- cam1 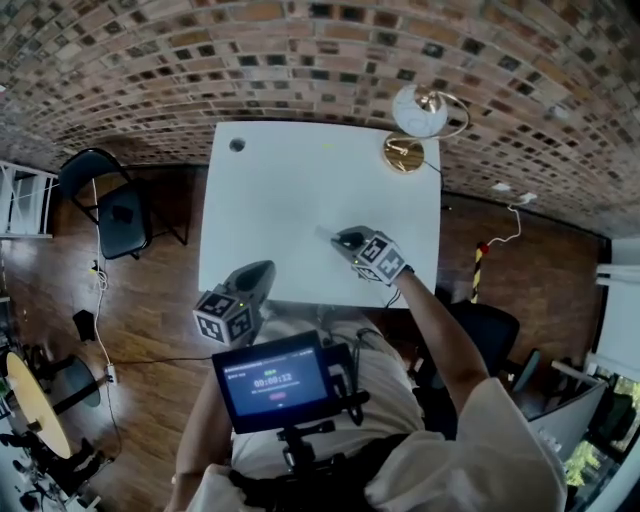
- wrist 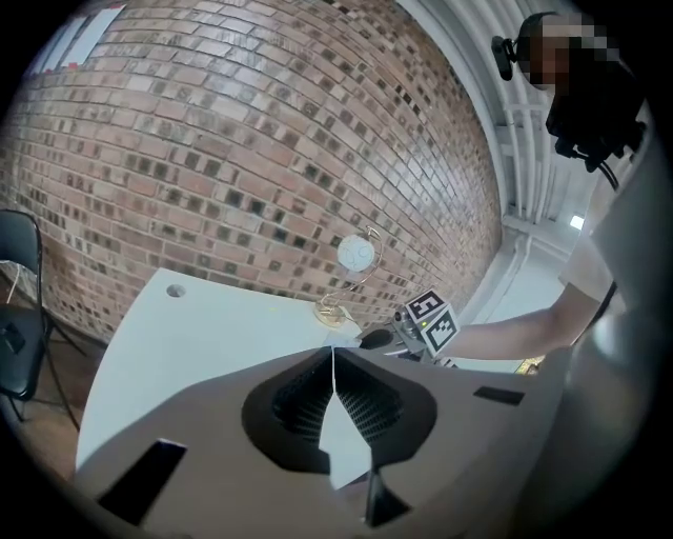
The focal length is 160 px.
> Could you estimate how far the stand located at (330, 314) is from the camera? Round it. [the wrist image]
approx. 0.66 meters
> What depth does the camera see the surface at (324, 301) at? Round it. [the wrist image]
approx. 0.78 meters
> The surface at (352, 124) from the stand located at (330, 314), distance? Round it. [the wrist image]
approx. 0.74 meters
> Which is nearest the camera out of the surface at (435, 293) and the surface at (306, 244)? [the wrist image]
the surface at (435, 293)
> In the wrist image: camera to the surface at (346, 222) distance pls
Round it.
approx. 0.63 meters
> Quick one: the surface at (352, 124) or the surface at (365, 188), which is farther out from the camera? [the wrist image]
the surface at (365, 188)
